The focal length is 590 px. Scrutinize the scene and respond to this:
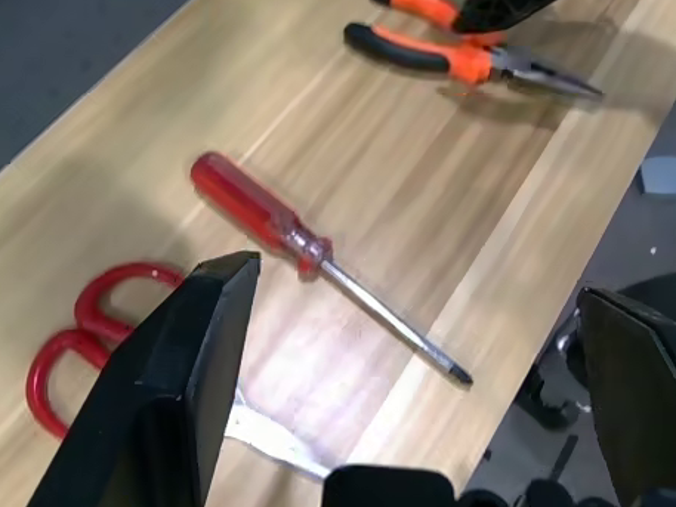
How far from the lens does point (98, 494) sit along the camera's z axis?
2.67 inches

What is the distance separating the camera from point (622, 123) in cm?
32.9

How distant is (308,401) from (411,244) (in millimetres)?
97

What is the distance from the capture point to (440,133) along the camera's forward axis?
0.334 meters

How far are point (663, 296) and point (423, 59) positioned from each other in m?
0.283

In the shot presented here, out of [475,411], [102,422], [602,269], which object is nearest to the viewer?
[102,422]

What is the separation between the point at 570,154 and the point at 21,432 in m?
0.317

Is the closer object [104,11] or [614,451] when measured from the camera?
[614,451]

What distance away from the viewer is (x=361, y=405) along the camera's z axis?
0.278 metres

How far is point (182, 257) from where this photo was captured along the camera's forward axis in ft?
1.031

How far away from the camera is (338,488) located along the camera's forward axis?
62 millimetres

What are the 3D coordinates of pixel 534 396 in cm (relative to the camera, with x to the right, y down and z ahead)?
(28.2, 20.6, 80.9)

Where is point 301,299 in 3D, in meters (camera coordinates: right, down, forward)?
(-0.019, 0.024, 0.301)

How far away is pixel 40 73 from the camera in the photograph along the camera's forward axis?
304 mm

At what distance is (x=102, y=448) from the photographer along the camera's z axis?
74 mm

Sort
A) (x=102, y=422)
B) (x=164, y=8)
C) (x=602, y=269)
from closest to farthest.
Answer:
(x=102, y=422) → (x=164, y=8) → (x=602, y=269)

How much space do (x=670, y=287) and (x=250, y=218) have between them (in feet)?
1.134

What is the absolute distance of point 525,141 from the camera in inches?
12.92

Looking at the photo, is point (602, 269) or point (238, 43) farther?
point (602, 269)

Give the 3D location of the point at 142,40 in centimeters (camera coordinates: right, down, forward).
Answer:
(-11.4, -12.5, 35.3)

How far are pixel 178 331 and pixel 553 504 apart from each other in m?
0.060

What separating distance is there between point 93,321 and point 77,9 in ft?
0.517
